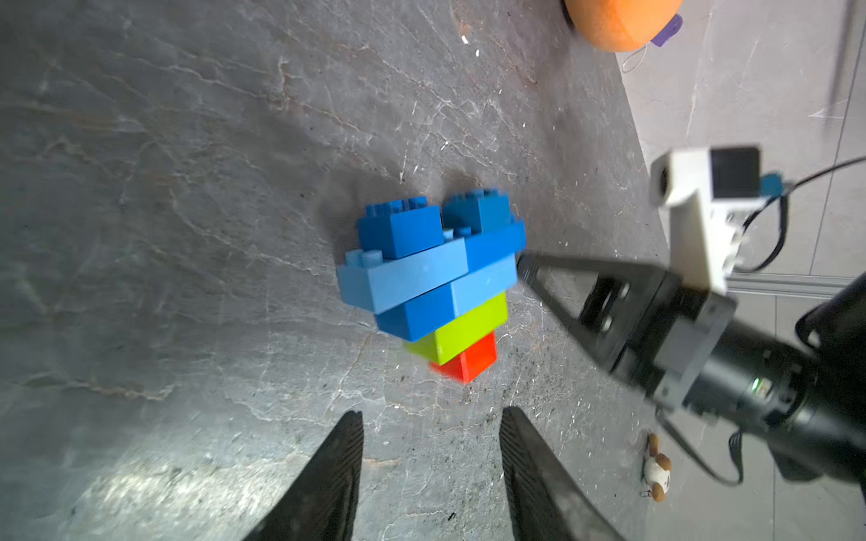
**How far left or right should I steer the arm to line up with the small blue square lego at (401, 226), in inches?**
Estimate: 0.5 in to the left.

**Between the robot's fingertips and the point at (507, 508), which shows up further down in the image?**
The point at (507, 508) is further down in the image.

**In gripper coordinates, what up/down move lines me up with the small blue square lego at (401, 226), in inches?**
The gripper should go 1.5 in up.

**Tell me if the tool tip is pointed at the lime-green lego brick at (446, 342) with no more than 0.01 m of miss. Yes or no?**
No.

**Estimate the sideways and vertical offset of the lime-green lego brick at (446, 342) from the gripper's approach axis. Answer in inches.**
Move 0.3 in to the right and 1.0 in down.

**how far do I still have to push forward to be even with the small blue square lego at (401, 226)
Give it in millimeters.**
Still 70 mm.

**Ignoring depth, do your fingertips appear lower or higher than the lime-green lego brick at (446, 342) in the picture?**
The fingertips are lower in the picture.

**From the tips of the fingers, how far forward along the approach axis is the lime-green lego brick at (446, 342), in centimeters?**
The lime-green lego brick at (446, 342): 6.7 cm.

